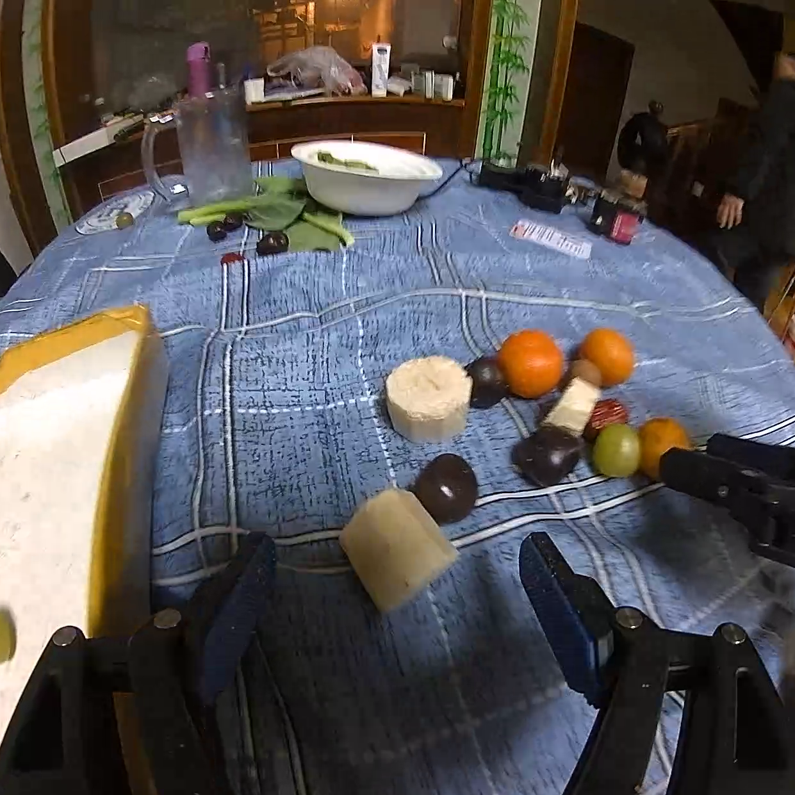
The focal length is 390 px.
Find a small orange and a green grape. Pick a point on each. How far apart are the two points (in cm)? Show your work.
Small orange: pixel (529, 357), depth: about 18.6 cm
Green grape: pixel (618, 449), depth: about 16.2 cm
Difference across the image: about 5.8 cm
Depth difference = 18.6 - 16.2 = 2.4 cm
Straight-line distance = sqrt(difference across the image^2 + depth difference^2) = sqrt(5.8^2 + 2.4^2) = 6.3 cm
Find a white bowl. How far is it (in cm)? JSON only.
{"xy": [380, 192], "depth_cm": 30.5}
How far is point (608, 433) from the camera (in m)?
0.167
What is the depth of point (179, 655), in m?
0.060
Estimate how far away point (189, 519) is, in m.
0.145
